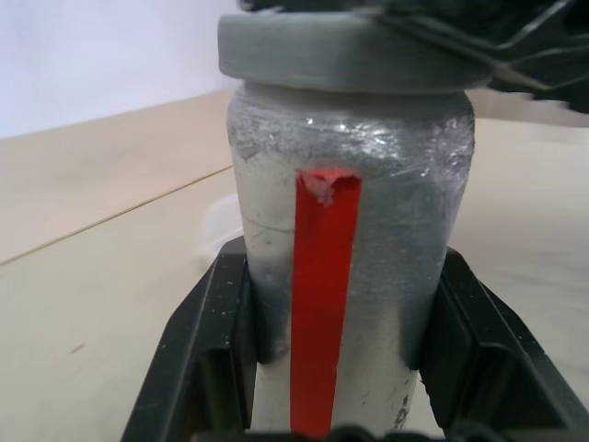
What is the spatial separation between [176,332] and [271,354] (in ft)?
0.08

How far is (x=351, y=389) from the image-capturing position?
7.4 cm

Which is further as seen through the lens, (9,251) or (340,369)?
(9,251)

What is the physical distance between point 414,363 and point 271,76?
6.5 cm

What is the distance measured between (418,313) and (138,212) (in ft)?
1.03

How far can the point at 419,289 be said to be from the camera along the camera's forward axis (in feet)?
0.22

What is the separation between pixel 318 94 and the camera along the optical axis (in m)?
0.06

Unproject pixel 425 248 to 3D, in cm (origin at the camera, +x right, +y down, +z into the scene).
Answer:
(2.2, 0.5, 6.2)

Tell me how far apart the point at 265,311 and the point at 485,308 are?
0.135ft

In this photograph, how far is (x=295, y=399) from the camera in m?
0.07

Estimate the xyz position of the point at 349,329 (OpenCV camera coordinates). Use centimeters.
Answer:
(1.0, 2.0, 6.6)

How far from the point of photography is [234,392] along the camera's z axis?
0.206ft

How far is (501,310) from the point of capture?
0.213ft

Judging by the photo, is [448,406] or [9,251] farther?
[9,251]

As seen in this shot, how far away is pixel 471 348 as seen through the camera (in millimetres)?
60

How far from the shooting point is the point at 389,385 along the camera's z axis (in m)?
0.08
